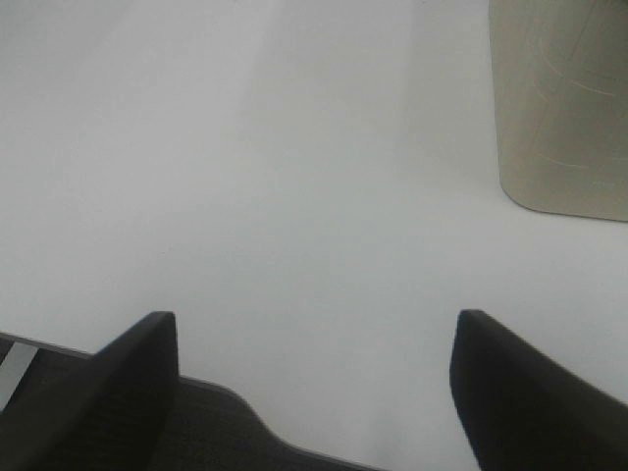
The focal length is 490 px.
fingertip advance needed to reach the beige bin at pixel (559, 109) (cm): 22
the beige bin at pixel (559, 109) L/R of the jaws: right
